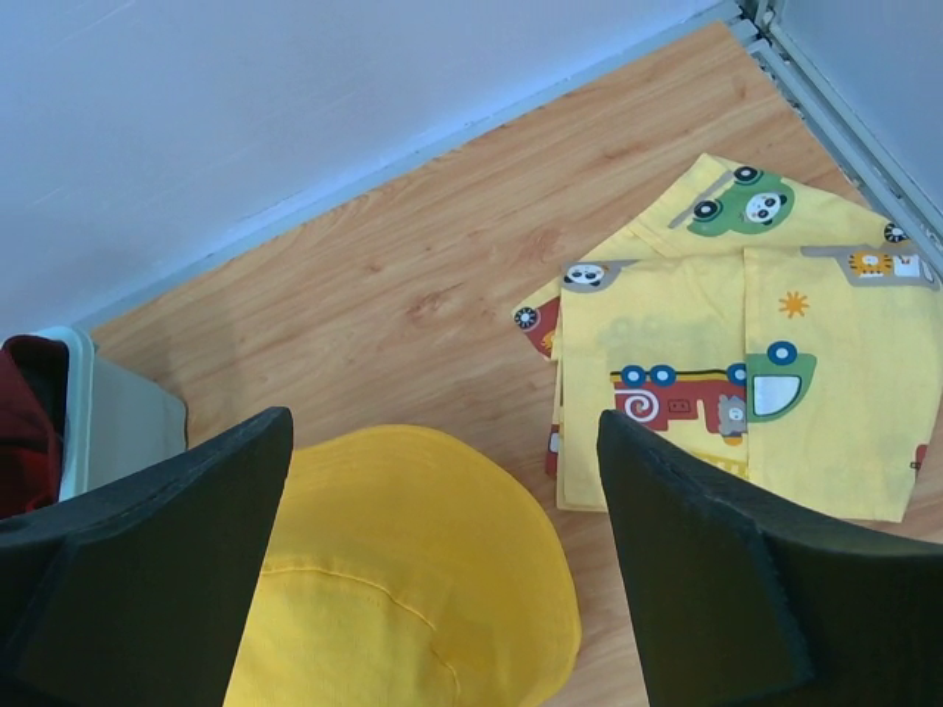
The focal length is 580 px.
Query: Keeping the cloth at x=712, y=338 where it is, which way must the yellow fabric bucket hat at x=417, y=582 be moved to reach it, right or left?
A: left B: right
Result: B
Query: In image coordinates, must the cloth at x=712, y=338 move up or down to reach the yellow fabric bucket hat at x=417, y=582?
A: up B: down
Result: B
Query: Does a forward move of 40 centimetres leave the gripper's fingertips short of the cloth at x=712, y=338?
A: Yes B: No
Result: B
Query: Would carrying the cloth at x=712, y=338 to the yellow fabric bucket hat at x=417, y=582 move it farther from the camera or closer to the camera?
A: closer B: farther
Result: A
